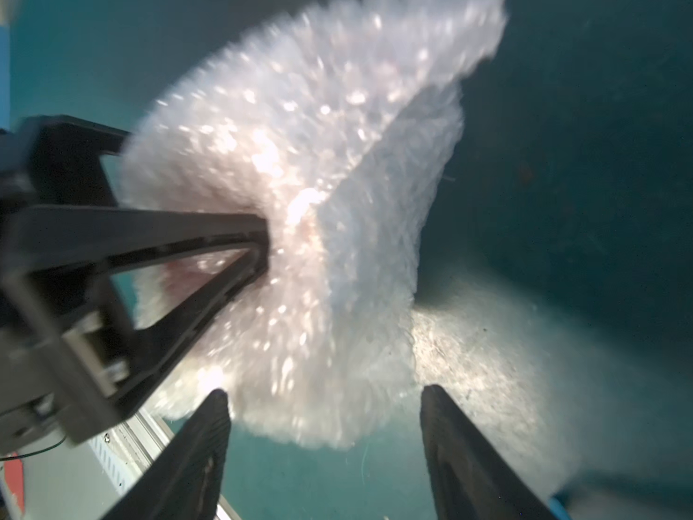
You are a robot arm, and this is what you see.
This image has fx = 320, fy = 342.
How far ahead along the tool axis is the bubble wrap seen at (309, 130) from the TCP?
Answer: 0.9 in
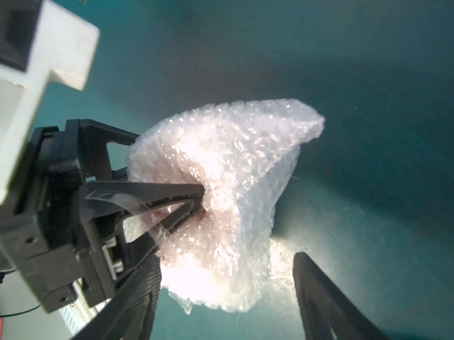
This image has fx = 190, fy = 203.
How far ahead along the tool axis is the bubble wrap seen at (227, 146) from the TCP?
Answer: 1.6 in
